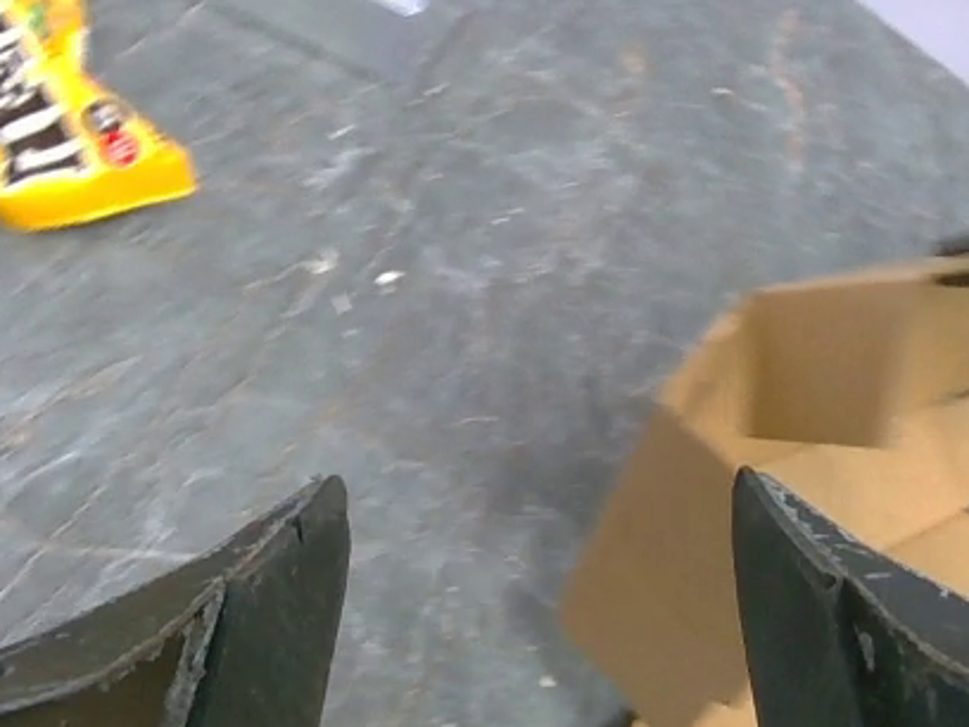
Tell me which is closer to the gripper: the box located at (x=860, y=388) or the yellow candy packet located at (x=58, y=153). the box
